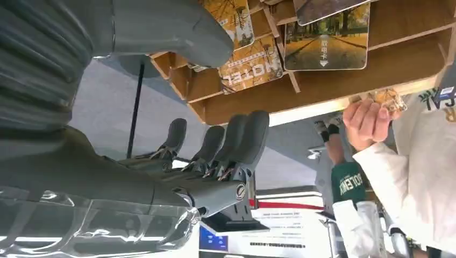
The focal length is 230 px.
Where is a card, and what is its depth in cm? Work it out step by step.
Position in the image: (327, 43)
Edge pixels: (285, 38), (368, 36)
Size in the image = sqrt((368 - 285)^2 + (38 - 36)^2) = 83 px
Real size: about 5.4 cm
Depth = focal length * real size / size in the image = 230 * 5.4 / 83 = 15.0 cm
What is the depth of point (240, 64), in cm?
19.1
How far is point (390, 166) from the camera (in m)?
0.67
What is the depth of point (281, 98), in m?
0.20
